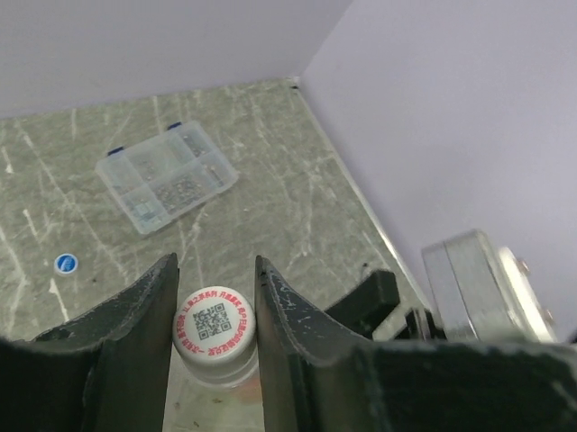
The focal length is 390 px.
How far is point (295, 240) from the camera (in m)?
0.714
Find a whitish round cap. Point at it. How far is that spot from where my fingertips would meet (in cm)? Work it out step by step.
Where the fingertips would meet: pixel (218, 264), depth: about 14.9 cm
Whitish round cap: pixel (215, 319), depth: about 13.1 cm
Ahead = object depth - fingertip depth = 13.1 - 14.9 = -1.8 cm
Right of the fingertips: about 0.0 cm
Down from the fingertips: about 1.7 cm
Total distance = sqrt(ahead^2 + right^2 + down^2) = sqrt((-1.8)^2 + 0.0^2 + 1.7^2) = 2.5 cm
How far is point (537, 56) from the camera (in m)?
0.550
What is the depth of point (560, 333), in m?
0.632
